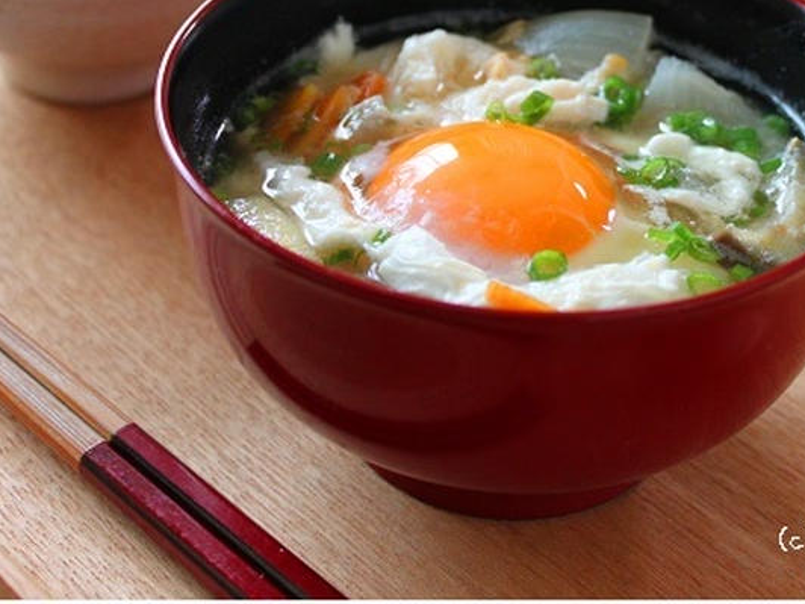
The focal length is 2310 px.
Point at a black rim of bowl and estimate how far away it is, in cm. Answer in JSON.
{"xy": [487, 312], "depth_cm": 34.5}
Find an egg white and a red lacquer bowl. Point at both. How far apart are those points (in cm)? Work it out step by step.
Egg white: pixel (465, 97), depth: about 42.7 cm
Red lacquer bowl: pixel (495, 362), depth: about 35.1 cm
Offset across the image: about 4.1 cm
Depth offset = 42.7 - 35.1 = 7.6 cm
Straight-line distance = sqrt(offset across the image^2 + depth offset^2) = sqrt(4.1^2 + 7.6^2) = 8.6 cm
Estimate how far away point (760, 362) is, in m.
0.36
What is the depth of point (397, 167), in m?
0.41
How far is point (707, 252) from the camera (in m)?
0.39
